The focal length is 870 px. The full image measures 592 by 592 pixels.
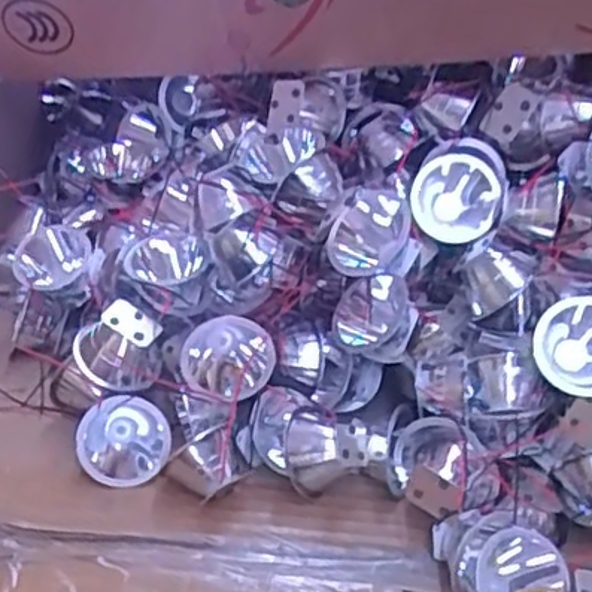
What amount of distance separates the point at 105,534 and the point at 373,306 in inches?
6.68

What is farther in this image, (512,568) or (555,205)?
(555,205)

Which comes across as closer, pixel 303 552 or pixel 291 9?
pixel 303 552

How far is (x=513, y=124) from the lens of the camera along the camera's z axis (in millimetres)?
451

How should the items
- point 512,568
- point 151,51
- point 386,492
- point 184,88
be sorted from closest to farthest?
point 512,568
point 386,492
point 151,51
point 184,88

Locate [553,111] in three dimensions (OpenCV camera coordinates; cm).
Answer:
(12.9, -9.2, 45.6)

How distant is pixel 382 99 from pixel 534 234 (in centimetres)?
12.8

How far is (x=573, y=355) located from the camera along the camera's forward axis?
0.408m

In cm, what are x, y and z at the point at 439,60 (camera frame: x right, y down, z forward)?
(7.4, -12.2, 47.2)

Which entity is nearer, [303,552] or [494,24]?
[303,552]

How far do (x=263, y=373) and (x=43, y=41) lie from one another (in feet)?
0.845

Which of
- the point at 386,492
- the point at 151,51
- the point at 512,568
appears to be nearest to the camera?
the point at 512,568

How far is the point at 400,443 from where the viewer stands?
0.428m

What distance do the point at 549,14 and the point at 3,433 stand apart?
335 mm

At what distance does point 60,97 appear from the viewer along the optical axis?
2.235 feet

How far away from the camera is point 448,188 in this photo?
0.466m

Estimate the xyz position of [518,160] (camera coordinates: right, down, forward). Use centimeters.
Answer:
(11.4, -6.9, 46.4)

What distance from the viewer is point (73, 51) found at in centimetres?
52.2

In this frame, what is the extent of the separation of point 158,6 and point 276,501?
0.272m

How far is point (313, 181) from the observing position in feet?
1.389

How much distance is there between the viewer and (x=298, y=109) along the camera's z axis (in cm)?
47.3

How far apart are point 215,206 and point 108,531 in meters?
0.163

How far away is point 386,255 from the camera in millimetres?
426
